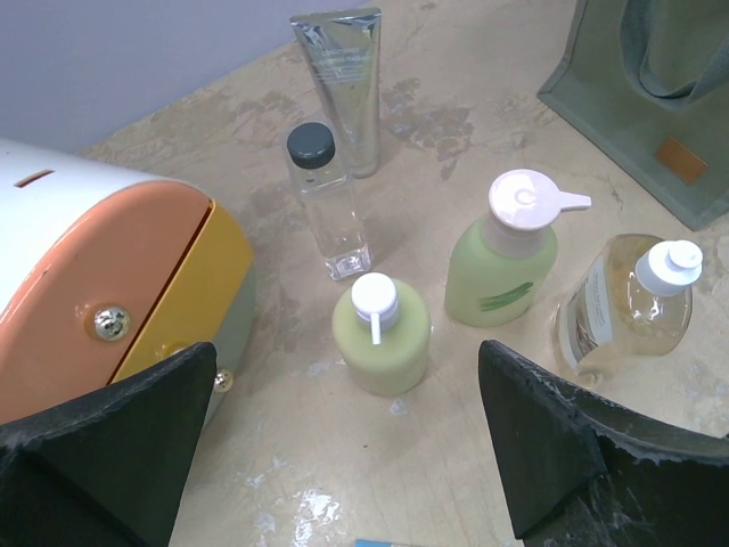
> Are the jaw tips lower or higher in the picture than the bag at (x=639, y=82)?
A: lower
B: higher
A
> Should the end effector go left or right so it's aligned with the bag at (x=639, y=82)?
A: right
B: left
A
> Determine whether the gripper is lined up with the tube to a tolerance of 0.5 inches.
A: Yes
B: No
B
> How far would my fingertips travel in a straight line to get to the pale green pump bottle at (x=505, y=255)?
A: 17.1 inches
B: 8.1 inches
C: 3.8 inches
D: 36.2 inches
B
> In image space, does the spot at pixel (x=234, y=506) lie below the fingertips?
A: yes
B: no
A
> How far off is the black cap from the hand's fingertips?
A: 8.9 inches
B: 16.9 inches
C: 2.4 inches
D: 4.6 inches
A
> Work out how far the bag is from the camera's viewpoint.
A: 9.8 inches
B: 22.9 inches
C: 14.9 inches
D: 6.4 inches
C
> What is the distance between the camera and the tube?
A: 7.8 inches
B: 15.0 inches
B
